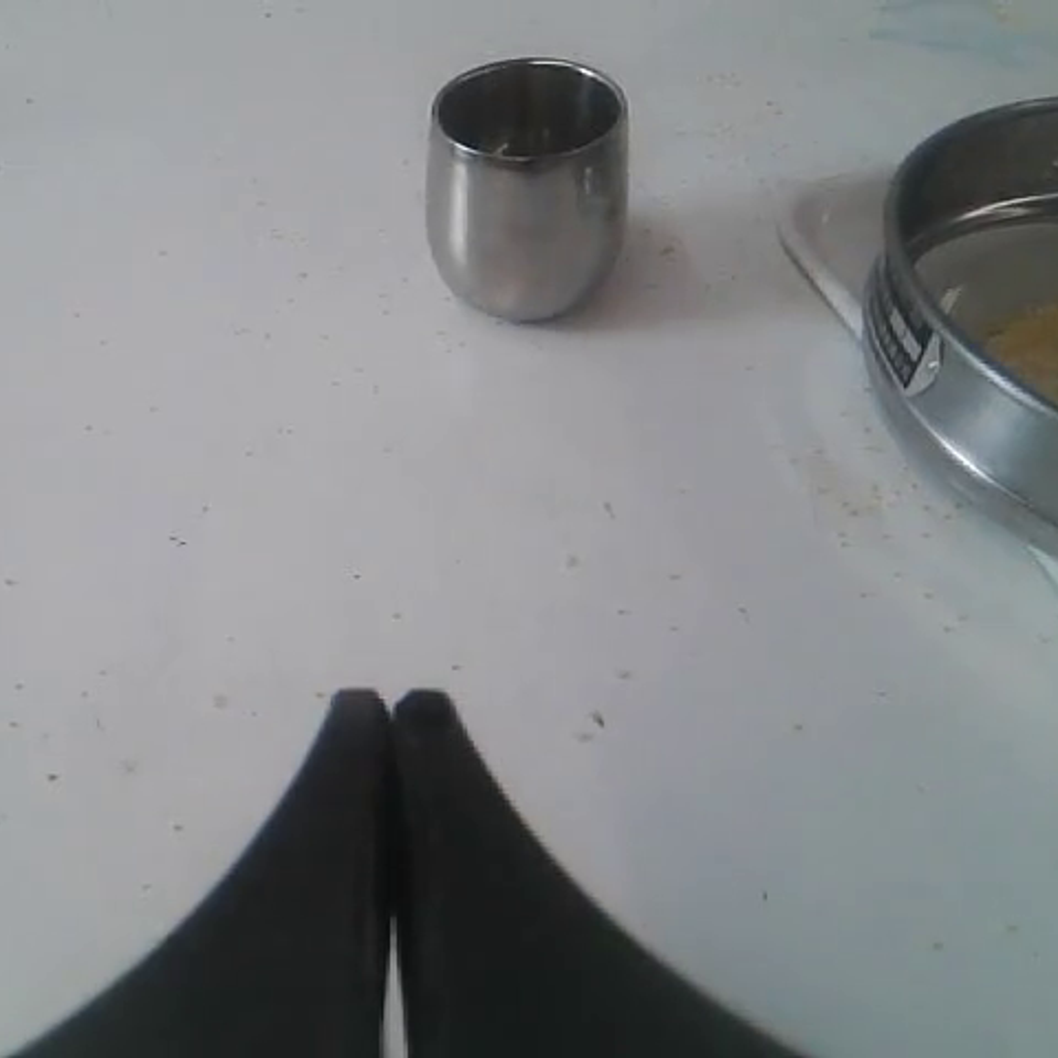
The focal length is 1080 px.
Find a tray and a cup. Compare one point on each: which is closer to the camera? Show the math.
Tray: pixel (823, 230), depth ≈ 43.4 cm
Cup: pixel (527, 186), depth ≈ 38.2 cm
Comparison: 38.2 < 43.4
Closer: cup
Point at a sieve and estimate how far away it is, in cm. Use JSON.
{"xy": [975, 364], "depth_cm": 30.6}
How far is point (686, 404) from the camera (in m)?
0.392
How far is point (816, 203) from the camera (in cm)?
44.4
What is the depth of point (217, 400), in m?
0.413
